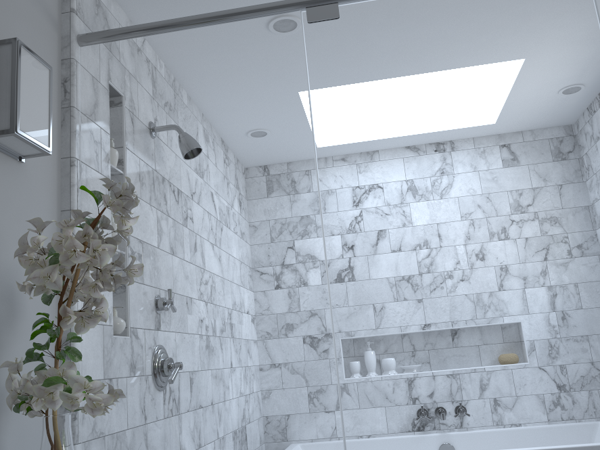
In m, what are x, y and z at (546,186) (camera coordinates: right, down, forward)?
(2.53, -0.40, 6.18)

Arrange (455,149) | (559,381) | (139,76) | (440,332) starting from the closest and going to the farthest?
1. (559,381)
2. (440,332)
3. (139,76)
4. (455,149)

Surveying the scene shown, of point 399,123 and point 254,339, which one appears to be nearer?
point 254,339

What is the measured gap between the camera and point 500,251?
5.92m

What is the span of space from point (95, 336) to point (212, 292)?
4.15 ft

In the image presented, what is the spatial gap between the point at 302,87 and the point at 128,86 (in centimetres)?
178

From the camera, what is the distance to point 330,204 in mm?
6643

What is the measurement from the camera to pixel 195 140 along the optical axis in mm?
5739

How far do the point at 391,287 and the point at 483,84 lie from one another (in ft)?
8.45

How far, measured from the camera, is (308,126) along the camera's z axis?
661 centimetres

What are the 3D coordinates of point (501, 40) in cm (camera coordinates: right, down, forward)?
(197, -181, 586)

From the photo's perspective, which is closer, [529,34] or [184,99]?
[529,34]

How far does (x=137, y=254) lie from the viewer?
5.15 m

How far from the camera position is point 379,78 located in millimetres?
6194

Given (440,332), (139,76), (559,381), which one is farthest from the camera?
(139,76)

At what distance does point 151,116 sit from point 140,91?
0.95 feet

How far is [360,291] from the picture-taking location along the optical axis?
6.03 metres

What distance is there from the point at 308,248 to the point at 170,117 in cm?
199

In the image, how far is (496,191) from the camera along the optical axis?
627 centimetres

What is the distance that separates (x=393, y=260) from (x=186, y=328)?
7.34 ft

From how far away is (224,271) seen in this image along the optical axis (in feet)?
19.3

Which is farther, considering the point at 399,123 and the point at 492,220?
the point at 399,123

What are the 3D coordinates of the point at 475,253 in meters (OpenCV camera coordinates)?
(1.74, 0.28, 5.96)
